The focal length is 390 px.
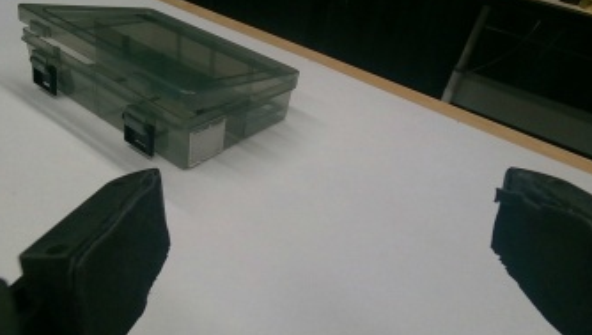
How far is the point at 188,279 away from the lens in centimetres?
19.9

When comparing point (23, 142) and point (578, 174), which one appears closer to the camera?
point (23, 142)

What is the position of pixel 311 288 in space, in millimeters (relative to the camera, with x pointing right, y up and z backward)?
(8, -65, -209)

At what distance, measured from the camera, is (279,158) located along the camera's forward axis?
307 millimetres

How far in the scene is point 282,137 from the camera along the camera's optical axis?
335 mm

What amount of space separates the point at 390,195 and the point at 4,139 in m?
0.28

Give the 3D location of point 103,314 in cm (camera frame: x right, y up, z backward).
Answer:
(-3.2, -2.5, -6.5)

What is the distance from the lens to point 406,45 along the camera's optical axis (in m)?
2.08

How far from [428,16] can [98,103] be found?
200.9cm

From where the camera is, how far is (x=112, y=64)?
263 mm

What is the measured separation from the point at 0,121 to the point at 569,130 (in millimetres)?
1834

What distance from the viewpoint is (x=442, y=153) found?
366mm

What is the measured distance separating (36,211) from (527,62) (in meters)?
1.97

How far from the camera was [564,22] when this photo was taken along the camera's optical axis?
976 mm

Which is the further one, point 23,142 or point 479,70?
point 479,70

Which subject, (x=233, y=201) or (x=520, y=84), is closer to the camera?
(x=233, y=201)

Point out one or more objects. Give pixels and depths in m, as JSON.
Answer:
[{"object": "box", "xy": [155, 73], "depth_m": 0.250}]

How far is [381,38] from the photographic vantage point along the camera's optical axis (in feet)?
6.88
